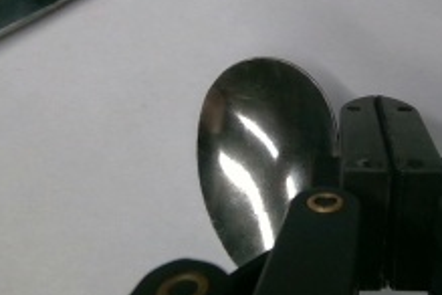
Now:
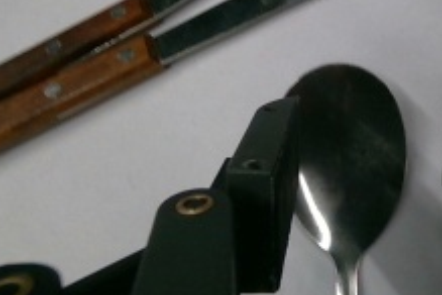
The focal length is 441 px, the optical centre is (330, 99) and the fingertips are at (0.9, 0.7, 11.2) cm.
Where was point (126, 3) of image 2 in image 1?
out of view
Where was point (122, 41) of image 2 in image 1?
out of view
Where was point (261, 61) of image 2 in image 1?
[65, 53]
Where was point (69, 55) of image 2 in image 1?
out of view
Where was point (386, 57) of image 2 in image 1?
[207, 39]
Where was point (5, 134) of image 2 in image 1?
out of view
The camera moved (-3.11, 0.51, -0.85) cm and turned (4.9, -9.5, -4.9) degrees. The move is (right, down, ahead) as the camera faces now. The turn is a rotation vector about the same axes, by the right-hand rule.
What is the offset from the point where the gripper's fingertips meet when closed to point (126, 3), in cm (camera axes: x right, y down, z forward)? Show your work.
Match in image 1: out of view, so can't triangulate
Depth ≈ 15.9 cm
Right of the camera = (x - centre x) · depth / focal length = (126 - 330) · 15.9 / 441 = -7.4 cm
Down from the camera = (y - centre y) · depth / focal length = (3 - 99) · 15.9 / 441 = -3.5 cm
Offset = (right, down, depth) - fingertips = (-7.4, -3.5, 15.9) - (0.9, 0.7, 11.2) = (-8.3, -4.2, 4.7) cm
If I closed now, would that point be between the fingertips? no
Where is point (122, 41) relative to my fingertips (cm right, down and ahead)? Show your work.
Match in image 1: out of view, so can't triangulate
Depth ≈ 15.4 cm
Right of the camera = (x - centre x) · depth / focal length = (122 - 330) · 15.4 / 441 = -7.3 cm
Down from the camera = (y - centre y) · depth / focal length = (41 - 99) · 15.4 / 441 = -2.0 cm
Offset = (right, down, depth) - fingertips = (-7.3, -2.0, 15.4) - (0.9, 0.7, 11.2) = (-8.2, -2.7, 4.2) cm
If I closed now, would that point be between the fingertips? no
